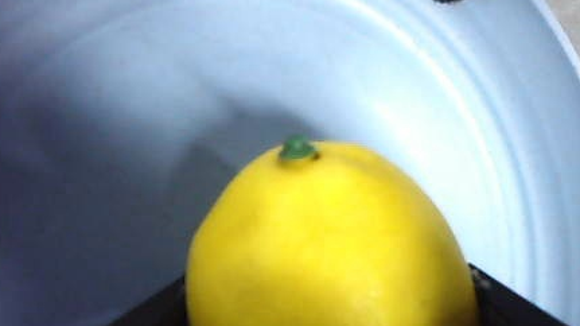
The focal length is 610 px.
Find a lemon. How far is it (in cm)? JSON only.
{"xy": [334, 323], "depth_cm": 10.0}
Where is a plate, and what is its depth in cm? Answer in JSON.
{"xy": [128, 12], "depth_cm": 15.5}
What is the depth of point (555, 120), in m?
0.172
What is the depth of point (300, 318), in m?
0.101
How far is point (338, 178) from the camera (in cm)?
11.0
